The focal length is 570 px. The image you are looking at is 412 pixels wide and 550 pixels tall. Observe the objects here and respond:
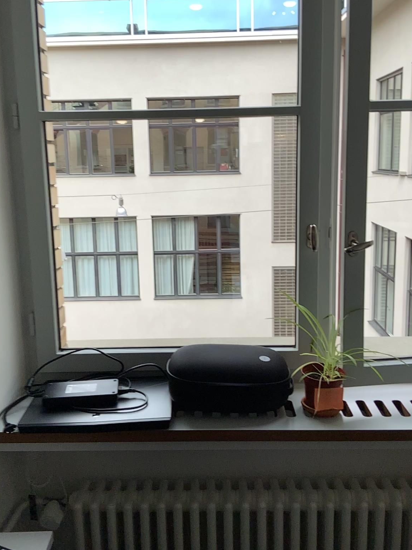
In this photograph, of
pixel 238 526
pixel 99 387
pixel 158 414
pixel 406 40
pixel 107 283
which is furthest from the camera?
pixel 107 283

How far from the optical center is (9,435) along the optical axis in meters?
1.48

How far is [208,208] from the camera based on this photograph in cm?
350

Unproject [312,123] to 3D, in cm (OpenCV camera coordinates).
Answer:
(30, -42, 156)

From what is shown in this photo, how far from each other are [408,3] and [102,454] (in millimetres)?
3272

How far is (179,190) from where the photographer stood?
138 inches

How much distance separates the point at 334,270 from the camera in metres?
1.60

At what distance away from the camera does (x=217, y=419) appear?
5.03 feet

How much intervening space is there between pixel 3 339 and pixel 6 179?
446 mm

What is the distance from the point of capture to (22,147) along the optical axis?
1.59 metres

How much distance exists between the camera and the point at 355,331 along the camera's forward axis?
5.14ft

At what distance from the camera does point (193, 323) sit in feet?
12.6

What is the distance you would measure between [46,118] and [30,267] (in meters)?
0.44

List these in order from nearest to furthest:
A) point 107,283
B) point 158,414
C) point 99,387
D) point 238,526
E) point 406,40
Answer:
point 158,414, point 99,387, point 238,526, point 406,40, point 107,283

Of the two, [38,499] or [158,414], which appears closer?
[158,414]

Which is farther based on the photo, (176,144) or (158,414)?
(176,144)

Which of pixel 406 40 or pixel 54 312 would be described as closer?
pixel 54 312

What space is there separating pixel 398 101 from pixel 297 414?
69.8 inches

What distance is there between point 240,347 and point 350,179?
1.77 feet

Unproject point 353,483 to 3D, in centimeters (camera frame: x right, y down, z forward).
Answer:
(43, 61, 170)

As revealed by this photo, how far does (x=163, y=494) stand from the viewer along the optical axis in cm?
163

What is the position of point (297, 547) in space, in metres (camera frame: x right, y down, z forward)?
(0.26, 0.76, 1.64)

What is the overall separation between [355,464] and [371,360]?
0.30m
